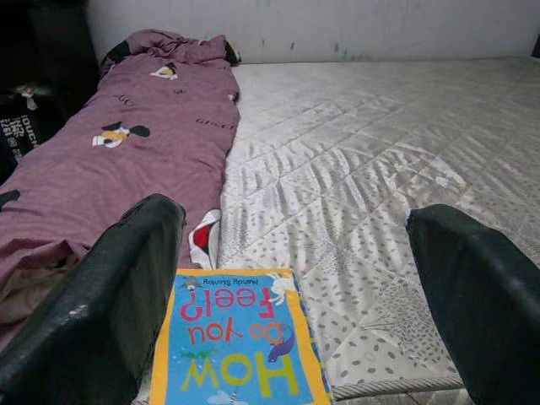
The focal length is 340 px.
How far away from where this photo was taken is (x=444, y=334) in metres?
0.084

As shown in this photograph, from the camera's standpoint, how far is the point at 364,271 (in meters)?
0.484

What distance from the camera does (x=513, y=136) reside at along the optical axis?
33.69 inches

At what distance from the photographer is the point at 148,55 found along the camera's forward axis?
1.323 metres

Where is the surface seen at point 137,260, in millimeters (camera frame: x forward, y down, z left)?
(67, 12, 26)

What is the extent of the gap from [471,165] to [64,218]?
78.5 cm

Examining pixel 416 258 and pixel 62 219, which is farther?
pixel 62 219

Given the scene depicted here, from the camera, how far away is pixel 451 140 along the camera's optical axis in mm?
832

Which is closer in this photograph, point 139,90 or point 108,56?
point 139,90

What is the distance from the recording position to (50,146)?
79.1cm

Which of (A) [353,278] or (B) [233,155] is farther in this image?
(B) [233,155]

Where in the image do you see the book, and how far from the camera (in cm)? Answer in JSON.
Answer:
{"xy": [235, 346], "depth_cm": 36.7}

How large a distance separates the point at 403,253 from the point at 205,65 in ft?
3.510

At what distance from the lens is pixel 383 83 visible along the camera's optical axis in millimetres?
1234

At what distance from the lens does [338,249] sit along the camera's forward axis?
0.521m

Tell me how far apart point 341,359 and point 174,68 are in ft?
3.710

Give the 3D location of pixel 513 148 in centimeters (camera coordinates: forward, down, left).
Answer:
(79.7, -11.7, -56.6)

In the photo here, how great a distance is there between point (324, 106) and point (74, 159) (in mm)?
683
